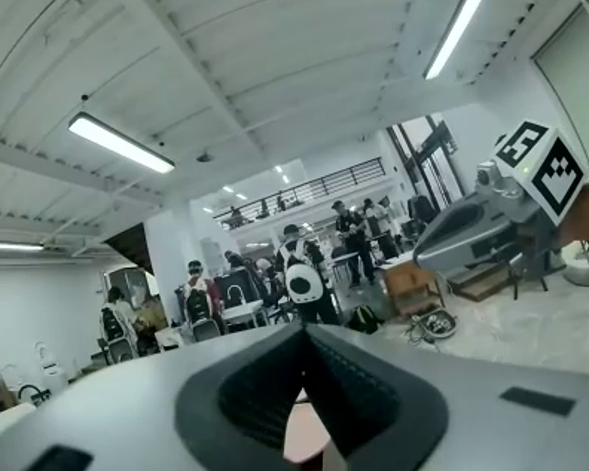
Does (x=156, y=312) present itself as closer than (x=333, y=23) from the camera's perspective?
No

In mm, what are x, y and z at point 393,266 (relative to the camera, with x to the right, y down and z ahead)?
(1183, 388, 2553)

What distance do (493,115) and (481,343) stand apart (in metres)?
3.53

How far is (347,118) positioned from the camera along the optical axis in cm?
289.5

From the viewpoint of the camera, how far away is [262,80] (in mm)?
1786

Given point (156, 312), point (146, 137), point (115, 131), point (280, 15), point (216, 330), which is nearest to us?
point (280, 15)

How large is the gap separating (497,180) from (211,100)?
77.43 inches

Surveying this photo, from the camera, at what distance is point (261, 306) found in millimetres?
3151

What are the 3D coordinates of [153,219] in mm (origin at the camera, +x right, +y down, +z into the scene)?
(-2457, -254, 3561)

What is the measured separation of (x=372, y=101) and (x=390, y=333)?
9.801 ft

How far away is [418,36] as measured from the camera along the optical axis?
4.985ft

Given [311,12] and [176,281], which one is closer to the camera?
[311,12]

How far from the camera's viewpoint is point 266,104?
2.14 m

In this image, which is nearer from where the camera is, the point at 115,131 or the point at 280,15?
the point at 280,15

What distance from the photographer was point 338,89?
221.9cm

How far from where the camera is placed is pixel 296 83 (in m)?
1.96

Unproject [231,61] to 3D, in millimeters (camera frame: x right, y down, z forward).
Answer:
(-517, -1378, 1455)

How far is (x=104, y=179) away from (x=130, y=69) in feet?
5.65

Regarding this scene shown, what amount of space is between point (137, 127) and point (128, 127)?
86 millimetres

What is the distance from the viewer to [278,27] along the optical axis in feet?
4.12

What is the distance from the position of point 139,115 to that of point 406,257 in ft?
10.83

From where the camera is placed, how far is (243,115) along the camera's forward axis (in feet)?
7.21

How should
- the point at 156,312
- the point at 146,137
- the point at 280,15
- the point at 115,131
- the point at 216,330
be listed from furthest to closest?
the point at 156,312, the point at 216,330, the point at 146,137, the point at 115,131, the point at 280,15
